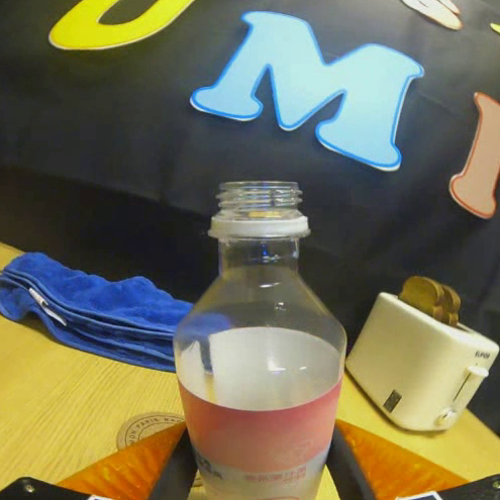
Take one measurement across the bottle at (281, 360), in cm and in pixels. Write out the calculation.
True size ~ 5.1 cm
Edges: (176, 360), (342, 360)
Size in pixels = 342 - 176 = 166 px
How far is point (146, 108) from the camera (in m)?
0.455
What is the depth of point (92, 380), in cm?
27.6
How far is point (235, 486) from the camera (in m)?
0.098
